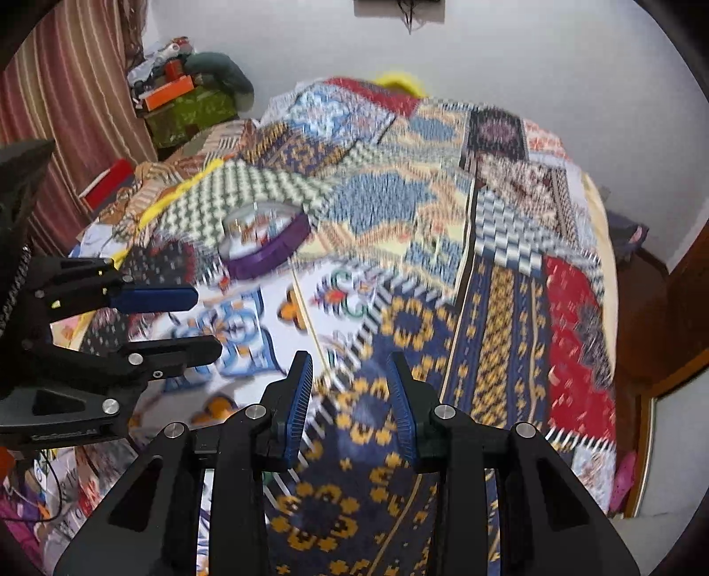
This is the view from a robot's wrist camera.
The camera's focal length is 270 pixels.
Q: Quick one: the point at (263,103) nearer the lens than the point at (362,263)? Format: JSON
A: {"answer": false}
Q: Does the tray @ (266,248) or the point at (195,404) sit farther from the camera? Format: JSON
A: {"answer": "tray @ (266,248)"}
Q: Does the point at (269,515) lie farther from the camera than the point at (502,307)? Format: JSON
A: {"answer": false}
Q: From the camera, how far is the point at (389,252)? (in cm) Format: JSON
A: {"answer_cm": 23.2}
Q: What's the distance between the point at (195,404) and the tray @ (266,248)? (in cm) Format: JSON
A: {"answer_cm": 15.4}
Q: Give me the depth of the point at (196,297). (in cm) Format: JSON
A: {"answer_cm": 15.2}
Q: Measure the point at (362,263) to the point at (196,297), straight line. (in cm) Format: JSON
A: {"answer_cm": 13.4}
